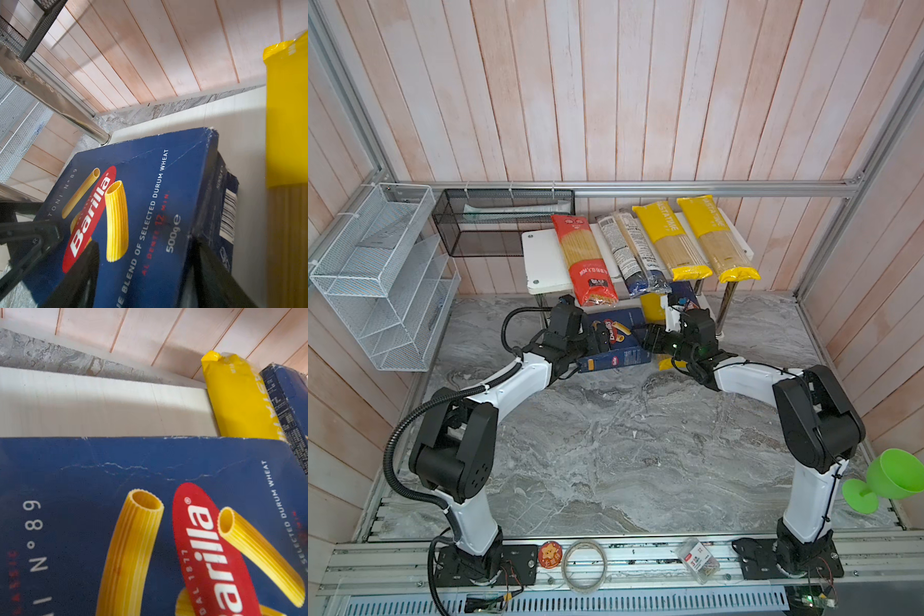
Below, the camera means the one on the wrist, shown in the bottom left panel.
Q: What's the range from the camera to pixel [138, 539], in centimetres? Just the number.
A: 10.0
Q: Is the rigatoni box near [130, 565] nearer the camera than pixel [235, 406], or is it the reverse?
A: rigatoni box near [130, 565]
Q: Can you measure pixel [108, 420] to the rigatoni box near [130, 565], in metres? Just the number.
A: 0.143
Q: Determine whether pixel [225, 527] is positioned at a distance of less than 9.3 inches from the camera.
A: Yes.
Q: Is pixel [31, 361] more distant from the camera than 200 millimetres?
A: Yes.
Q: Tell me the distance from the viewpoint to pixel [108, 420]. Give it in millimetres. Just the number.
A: 213
